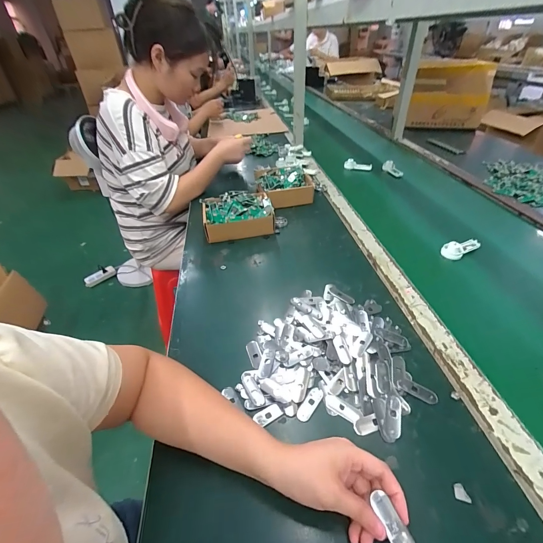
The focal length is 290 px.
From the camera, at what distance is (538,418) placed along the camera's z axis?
15.40 inches

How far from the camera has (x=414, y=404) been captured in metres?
0.38

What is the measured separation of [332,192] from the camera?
2.815ft

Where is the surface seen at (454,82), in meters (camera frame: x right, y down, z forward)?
(0.736, -0.759, 1.183)

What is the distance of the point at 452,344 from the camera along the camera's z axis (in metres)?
0.45

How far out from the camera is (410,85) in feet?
3.66

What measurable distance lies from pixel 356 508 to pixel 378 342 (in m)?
0.23

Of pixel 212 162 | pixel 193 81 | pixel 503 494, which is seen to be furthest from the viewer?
pixel 212 162

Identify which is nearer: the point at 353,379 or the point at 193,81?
the point at 353,379

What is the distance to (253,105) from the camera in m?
1.75

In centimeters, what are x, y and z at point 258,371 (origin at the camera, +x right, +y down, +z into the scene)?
(-1.8, 14.6, 43.1)

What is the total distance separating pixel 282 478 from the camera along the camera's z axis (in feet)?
0.95

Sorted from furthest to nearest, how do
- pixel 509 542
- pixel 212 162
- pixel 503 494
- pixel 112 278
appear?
pixel 112 278 → pixel 212 162 → pixel 503 494 → pixel 509 542

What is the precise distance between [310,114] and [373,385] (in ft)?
5.00

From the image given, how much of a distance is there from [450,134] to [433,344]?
1.20 m

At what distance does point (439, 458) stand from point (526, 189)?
2.666ft

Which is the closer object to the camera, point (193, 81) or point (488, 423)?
point (488, 423)

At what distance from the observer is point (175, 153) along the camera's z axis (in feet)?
2.91

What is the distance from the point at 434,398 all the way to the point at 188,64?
884mm

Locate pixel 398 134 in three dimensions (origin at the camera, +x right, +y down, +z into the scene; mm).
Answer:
(519, -558, 1204)

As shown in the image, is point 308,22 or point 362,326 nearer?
point 362,326

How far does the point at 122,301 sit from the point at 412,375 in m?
1.53

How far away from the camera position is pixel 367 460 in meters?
0.29
